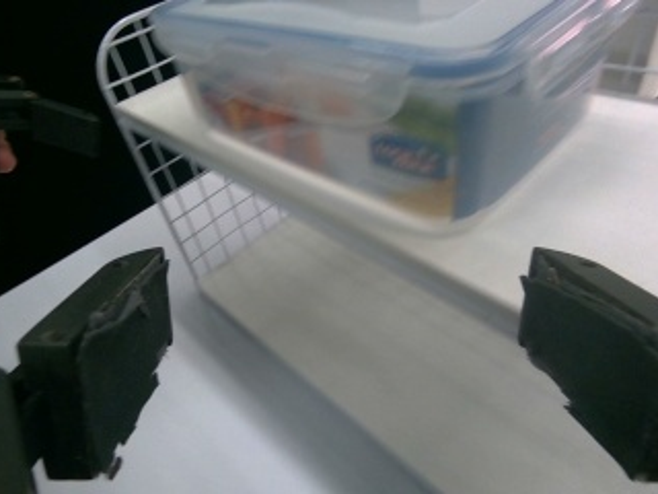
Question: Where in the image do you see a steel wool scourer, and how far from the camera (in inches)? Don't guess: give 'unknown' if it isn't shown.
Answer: unknown

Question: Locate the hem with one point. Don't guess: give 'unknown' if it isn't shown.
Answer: unknown

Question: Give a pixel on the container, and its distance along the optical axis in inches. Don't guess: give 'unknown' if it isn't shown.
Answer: (387, 93), 5.5 inches

